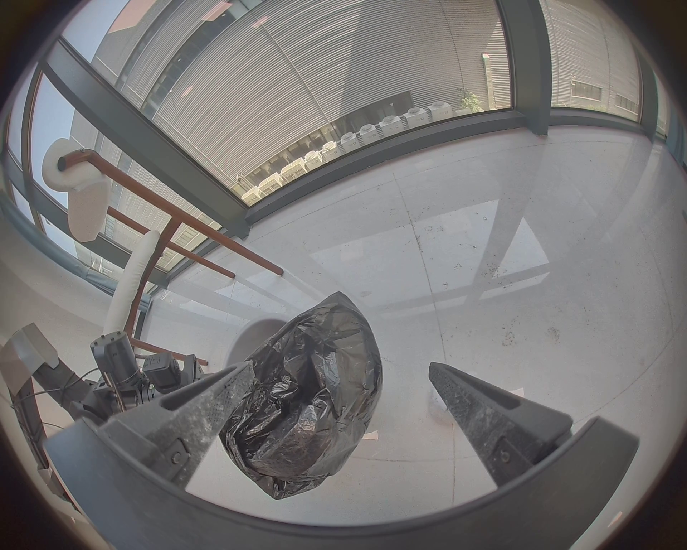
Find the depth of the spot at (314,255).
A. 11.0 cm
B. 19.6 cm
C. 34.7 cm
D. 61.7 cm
D
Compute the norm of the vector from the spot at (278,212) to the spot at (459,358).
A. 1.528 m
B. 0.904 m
B
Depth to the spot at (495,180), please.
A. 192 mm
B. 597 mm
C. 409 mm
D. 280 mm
C
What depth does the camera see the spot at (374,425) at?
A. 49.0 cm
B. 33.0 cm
B
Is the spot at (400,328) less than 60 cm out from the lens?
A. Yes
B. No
A
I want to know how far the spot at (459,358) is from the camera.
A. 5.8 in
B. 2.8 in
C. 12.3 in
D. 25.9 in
C
